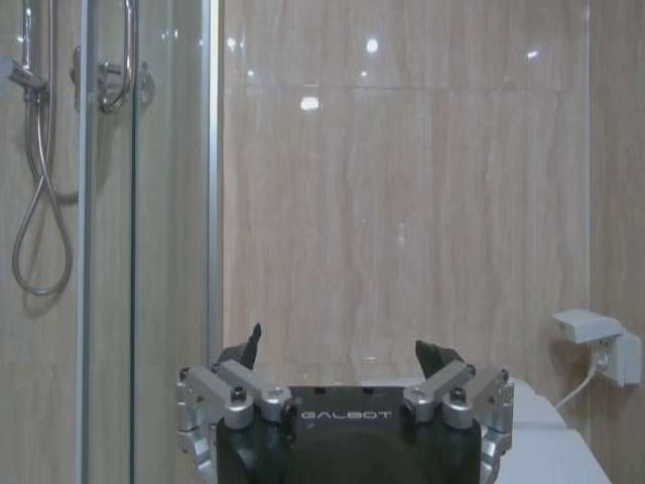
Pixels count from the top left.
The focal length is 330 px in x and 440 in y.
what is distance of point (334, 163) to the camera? approximately 94.2 centimeters
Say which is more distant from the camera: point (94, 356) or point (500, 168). point (500, 168)
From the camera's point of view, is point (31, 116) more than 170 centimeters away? no
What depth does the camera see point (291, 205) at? approximately 93.5 centimeters
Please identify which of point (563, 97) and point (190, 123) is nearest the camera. point (190, 123)
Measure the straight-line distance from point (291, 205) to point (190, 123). approximately 30.4 centimeters
